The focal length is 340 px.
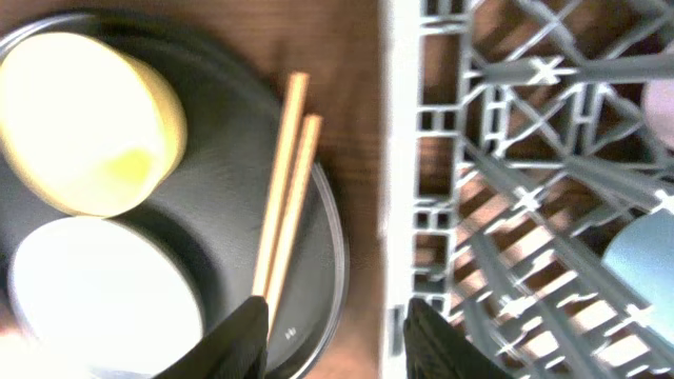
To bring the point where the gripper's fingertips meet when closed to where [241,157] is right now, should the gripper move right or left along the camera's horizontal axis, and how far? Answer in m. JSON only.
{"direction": "left", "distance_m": 0.072}

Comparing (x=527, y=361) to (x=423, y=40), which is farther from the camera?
(x=527, y=361)

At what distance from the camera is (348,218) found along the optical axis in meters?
0.265

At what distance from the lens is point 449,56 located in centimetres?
21.7

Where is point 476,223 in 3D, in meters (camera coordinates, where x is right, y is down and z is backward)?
(0.102, 0.026, -0.245)

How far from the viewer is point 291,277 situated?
289mm

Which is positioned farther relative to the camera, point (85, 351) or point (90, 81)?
point (85, 351)

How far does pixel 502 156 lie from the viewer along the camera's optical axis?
22.1cm

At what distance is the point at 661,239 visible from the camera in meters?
0.203

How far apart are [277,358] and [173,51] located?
277 millimetres

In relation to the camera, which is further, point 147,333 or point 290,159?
point 147,333

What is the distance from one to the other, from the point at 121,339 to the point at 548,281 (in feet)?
1.310

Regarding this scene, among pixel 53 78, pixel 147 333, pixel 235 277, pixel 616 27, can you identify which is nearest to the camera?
pixel 616 27

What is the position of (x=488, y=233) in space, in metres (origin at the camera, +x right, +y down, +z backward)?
(0.110, 0.032, -0.243)

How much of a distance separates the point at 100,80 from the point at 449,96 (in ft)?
0.801

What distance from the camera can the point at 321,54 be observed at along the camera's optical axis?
237 millimetres

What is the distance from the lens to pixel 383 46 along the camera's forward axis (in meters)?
0.227

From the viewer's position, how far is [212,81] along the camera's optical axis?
0.839 feet

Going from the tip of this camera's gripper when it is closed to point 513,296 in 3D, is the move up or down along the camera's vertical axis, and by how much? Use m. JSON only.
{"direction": "down", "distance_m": 0.028}

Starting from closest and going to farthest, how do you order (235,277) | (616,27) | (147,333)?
(616,27) → (235,277) → (147,333)

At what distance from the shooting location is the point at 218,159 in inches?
10.75

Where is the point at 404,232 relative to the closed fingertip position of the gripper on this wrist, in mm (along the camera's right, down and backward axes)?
(33, -14, -65)

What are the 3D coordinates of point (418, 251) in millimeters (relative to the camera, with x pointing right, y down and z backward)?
(64, 48, -259)

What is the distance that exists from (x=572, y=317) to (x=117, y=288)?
1.304 feet

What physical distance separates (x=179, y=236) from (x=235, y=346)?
0.857 feet

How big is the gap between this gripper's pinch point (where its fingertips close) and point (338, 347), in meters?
0.232

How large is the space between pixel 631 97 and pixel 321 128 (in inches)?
7.50
